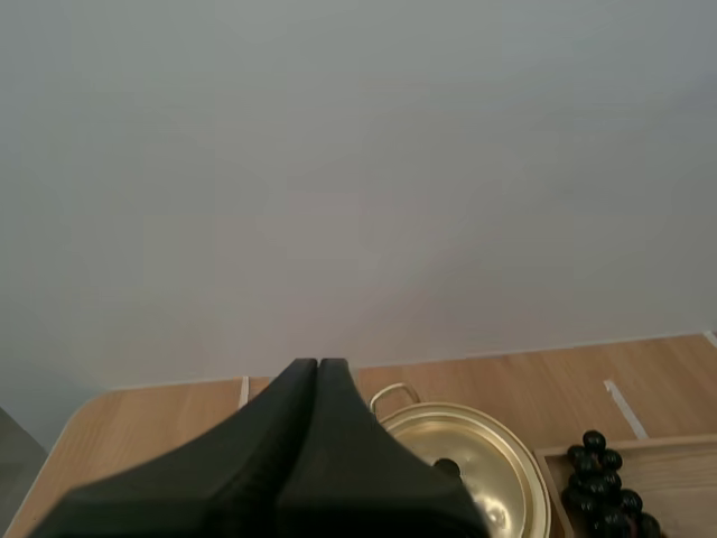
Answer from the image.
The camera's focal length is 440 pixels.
Please report the distance between the lens and the point at (229, 438).
Close to 2.9 in.
Given 6.7 in, is the point at (454, 124) nearer the camera than that? Reply YES or NO.
NO
Depth estimate for the point at (328, 294), please.
I'd say 19.1 in.
What's the length of the vector from the point at (328, 294) to the point at (121, 231)?
Somewhere around 8.5 in.
Need the closer of the point at (588, 128) and the point at (279, 71) to the camera.
The nearer one is the point at (279, 71).
how far the point at (279, 71) from the point at (229, 438)
About 12.2 in apart.
